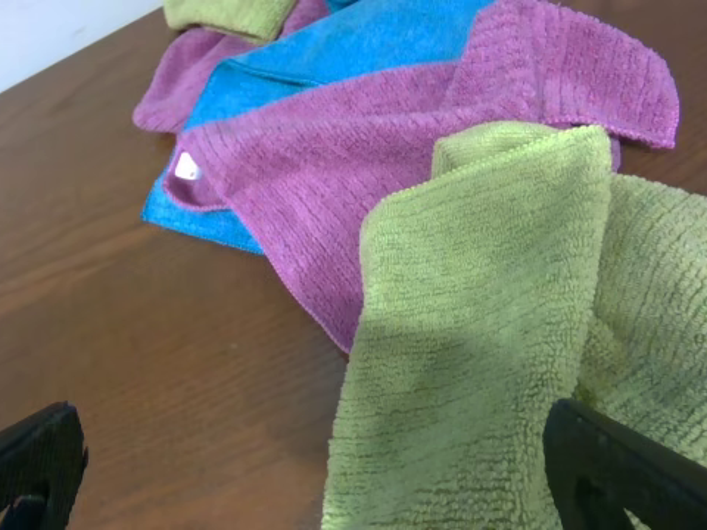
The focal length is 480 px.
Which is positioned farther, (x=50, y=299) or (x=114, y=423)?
(x=50, y=299)

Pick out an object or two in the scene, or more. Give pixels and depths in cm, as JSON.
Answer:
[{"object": "cloth", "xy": [488, 324], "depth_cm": 17.9}]

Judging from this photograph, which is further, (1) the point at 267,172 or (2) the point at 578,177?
(1) the point at 267,172

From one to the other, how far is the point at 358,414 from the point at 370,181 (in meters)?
0.119

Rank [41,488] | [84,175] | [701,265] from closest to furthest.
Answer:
[41,488] → [701,265] → [84,175]

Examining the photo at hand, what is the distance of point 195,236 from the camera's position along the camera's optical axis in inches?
11.72

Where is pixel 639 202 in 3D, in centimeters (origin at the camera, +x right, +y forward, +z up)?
(10.7, 19.0, 2.4)

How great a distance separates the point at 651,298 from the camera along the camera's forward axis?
0.572 ft

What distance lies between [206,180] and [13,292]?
16.5 centimetres

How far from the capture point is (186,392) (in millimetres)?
238

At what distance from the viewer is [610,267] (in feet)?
0.604

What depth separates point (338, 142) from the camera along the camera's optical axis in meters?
0.248

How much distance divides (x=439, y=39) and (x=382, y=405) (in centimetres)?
21.7

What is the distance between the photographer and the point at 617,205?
0.630 feet

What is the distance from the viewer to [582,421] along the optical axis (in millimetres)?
88

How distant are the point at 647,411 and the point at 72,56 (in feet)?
1.976

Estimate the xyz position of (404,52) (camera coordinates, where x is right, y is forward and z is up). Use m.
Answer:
(0.030, 0.288, 0.127)

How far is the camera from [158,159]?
1.162 ft
